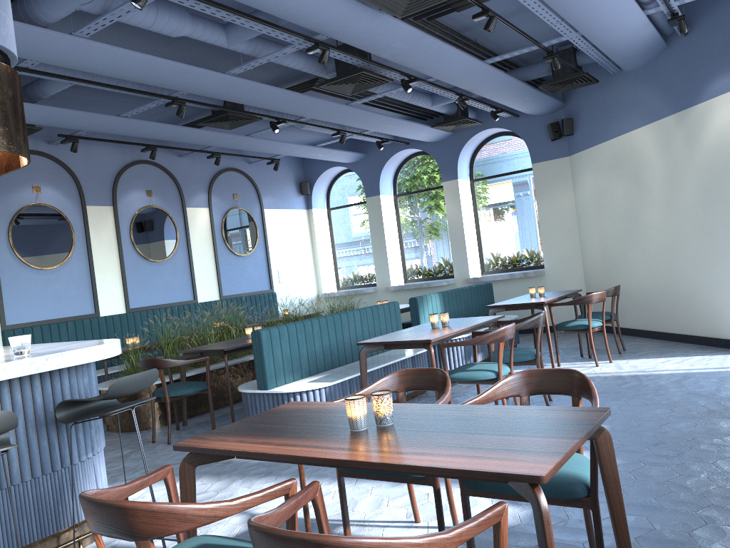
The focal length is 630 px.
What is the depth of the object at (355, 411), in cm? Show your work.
Endpoints: (354, 395), (359, 431)
Real size ≈ 13.3 cm
Apparent size = √((359 − 354)² + (431 − 395)²) = 36 px
Distance from the camera = focal length × real size / apparent size = 630 × 13.3 / 36 = 232.8 cm
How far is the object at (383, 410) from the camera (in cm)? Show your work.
Endpoints: (380, 390), (384, 426)
Real size ≈ 13.3 cm
Apparent size = √((384 − 380)² + (426 − 390)²) = 36 px
Distance from the camera = focal length × real size / apparent size = 630 × 13.3 / 36 = 232.8 cm
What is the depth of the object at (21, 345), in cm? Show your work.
Endpoints: (8, 339), (31, 339)
Real size ≈ 12.4 cm
Apparent size = 31 − 8 = 23 px
Distance from the camera = focal length × real size / apparent size = 630 × 12.4 / 23 = 339.7 cm
